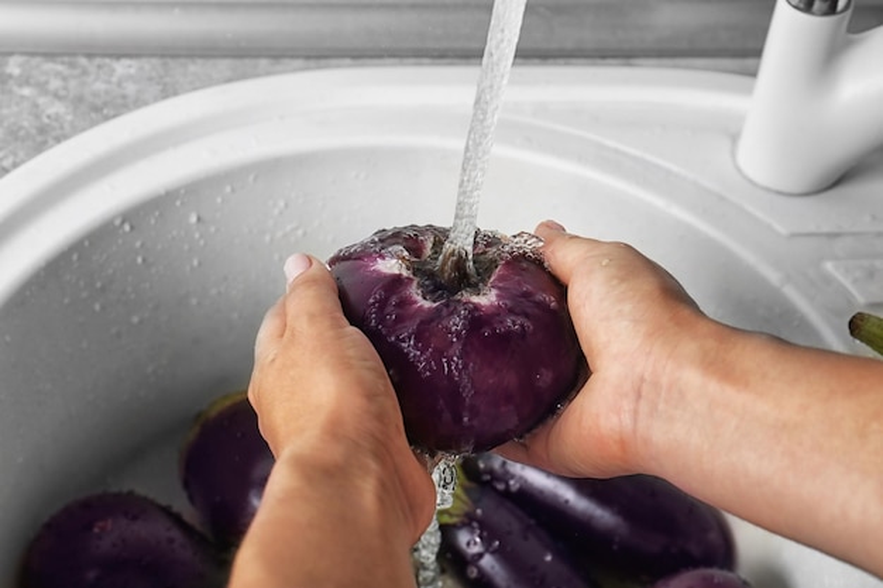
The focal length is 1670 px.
Input: From the camera, how far is the dark purple eggplant seen at (615, 519) (centimeters)?
Output: Around 82.1 centimetres.
